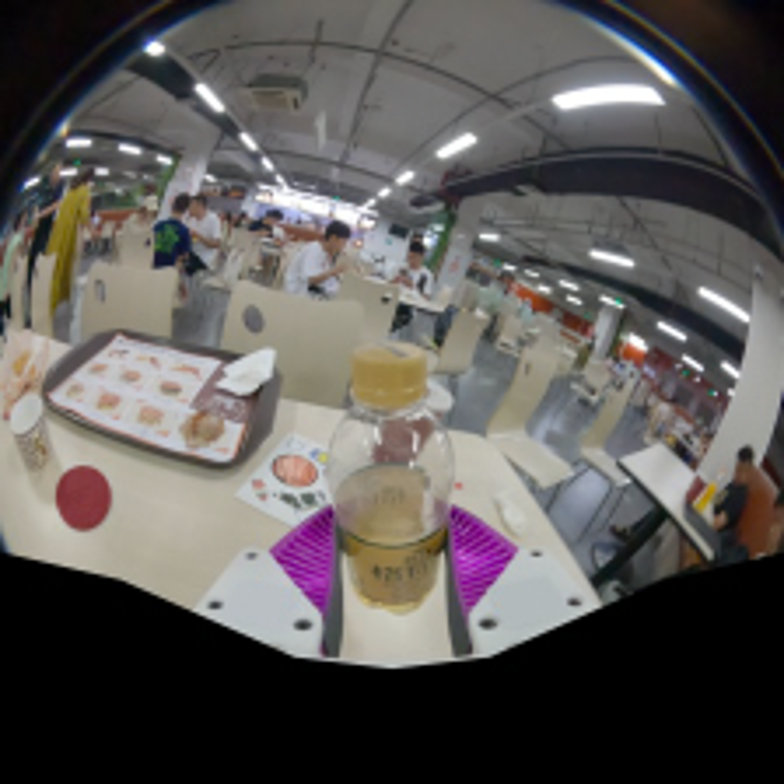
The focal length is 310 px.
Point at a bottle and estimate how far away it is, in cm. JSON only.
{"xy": [390, 470], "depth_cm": 9.3}
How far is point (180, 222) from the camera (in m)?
1.535
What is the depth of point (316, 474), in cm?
36.3
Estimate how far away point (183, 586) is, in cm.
16.5
